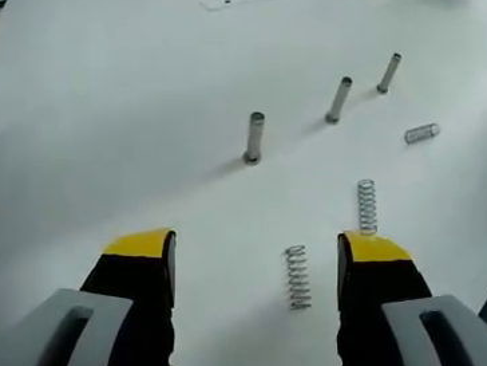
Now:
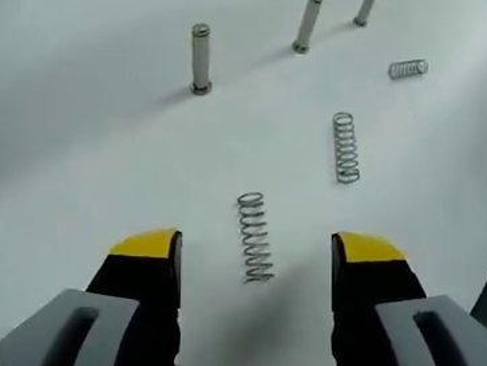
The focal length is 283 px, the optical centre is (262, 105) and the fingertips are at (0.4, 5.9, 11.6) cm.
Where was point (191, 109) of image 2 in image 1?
[243, 178]
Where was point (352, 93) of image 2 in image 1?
[374, 159]
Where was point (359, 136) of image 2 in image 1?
[378, 196]
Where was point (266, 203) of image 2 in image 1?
[306, 252]
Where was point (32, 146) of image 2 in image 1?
[96, 204]
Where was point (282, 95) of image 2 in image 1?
[318, 164]
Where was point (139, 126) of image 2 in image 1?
[199, 192]
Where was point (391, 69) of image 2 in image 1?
[407, 134]
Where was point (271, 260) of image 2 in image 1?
[309, 294]
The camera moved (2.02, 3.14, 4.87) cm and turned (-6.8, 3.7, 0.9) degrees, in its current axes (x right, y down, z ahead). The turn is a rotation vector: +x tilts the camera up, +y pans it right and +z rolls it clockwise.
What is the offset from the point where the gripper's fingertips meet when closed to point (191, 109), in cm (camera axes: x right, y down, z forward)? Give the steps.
Match in image 1: (243, 178)
Lens distortion: small
Corrected for the turn = (243, 178) rotated by (6.8, -3.7, -0.9) degrees = (226, 144)
Disparity in x = 226 - 191 = 35 px
Pixels from centre = 226 - 262 = -36 px
Depth = (focal length * move right - pixels from centre * move ahead) / disparity = (283 * 2.02 - (-36) * 4.87) / 35 = (571.66 - (-175.32)) / 35 = 746.98 / 35 = 21.3 cm
Right of the camera = (x - centre x) * depth / focal length = (191 - 262) * 21.3 / 283 = -5.3 cm
Down from the camera = (y - centre y) * depth / focal length = (109 - 105) * 21.3 / 283 = 0.3 cm
From the fingertips = (right, down, depth) - fingertips = (-5.3, 0.3, 21.3) - (0.4, 5.9, 11.6) = (-5.7, -5.6, 9.7) cm
If I closed now, would that point be between the fingertips? no
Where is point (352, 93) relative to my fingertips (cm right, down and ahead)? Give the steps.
Match in image 1: (374, 159)
Lens distortion: too large to triangulate
Depth: about 23.6 cm
Right of the camera: about 7.8 cm
Down from the camera: about -1.1 cm
From the fingertips = (right, down, depth) - fingertips = (7.8, -1.1, 23.6) - (0.4, 5.9, 11.6) = (7.4, -7.0, 12.0) cm
If I closed now, would that point be between the fingertips? no
